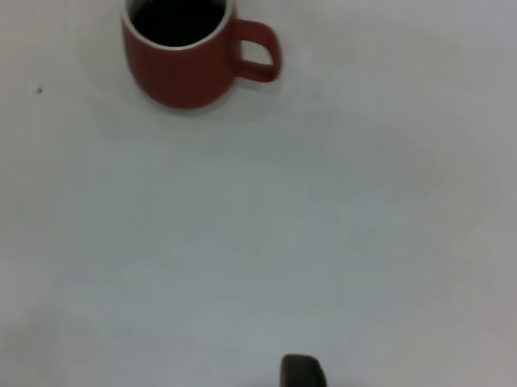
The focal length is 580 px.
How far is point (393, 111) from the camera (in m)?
0.50
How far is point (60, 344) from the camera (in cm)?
44.9
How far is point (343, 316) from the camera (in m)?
0.45
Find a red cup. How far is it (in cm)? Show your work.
Position in the image: (184, 77)
Edge pixels: (126, 54), (281, 54)
Size in pixels = 281 - 126 = 155 px
Physical size ≈ 12.4 cm
Distance from the camera = focal length × physical size / size in pixels = 580 × 12.4 / 155 = 46.4 cm
